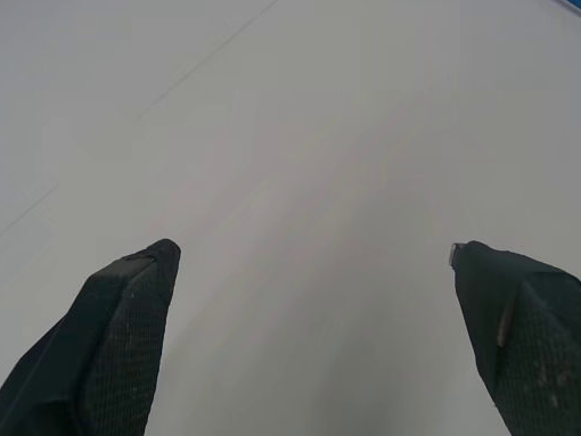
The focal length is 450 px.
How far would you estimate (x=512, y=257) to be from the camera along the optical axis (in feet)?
0.270

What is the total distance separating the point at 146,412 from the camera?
79 mm

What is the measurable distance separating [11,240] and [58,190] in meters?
0.037

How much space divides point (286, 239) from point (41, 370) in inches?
6.20

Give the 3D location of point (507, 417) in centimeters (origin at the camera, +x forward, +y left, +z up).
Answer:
(7.6, -3.7, -3.4)

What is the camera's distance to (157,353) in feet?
0.281

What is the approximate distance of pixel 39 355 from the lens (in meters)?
0.060

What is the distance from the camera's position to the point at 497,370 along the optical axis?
3.12 inches

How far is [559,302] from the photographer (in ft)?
0.224

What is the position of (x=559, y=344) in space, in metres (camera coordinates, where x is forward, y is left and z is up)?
(0.064, -0.039, -0.018)

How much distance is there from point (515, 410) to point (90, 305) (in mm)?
71

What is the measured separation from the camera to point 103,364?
2.42 inches

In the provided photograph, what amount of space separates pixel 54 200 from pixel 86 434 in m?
0.224

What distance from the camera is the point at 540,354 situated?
0.068 m

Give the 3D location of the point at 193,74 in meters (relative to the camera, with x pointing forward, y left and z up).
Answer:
(0.291, 0.064, 0.094)

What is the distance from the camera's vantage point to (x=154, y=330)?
84 mm
